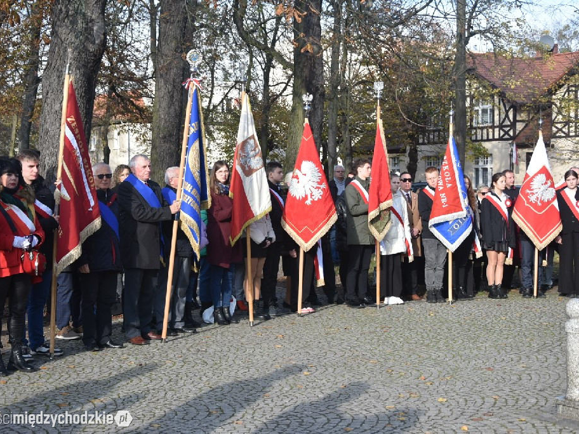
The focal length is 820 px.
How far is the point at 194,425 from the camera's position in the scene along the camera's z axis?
5.94 meters

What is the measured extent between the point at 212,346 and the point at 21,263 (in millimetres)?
2428

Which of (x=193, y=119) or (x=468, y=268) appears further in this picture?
(x=468, y=268)

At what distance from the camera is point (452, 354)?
27.6 feet

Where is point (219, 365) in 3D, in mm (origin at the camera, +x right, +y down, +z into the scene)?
(-690, 1458, 8042)

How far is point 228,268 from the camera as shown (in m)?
10.4

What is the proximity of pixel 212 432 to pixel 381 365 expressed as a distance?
2.61 meters

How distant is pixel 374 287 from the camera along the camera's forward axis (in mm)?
12948

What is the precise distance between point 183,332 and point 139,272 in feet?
3.75

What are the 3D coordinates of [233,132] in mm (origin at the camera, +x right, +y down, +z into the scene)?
(-2819, -4301, 41480)

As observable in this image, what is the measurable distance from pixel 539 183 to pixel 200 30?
7500mm

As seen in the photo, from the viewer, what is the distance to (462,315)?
1095 cm

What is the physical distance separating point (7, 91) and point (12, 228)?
1978 centimetres

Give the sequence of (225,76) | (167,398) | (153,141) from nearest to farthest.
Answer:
(167,398), (153,141), (225,76)

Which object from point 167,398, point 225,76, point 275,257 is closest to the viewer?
point 167,398

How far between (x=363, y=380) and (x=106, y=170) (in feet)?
13.7

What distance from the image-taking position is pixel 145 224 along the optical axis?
359 inches

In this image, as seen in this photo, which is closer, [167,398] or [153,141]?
[167,398]

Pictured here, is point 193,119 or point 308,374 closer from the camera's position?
point 308,374

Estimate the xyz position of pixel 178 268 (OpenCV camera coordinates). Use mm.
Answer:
(-1323, 614, 9708)

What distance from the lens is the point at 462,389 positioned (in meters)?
6.97

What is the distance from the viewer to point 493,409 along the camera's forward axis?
630 centimetres

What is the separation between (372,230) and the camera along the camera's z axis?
456 inches
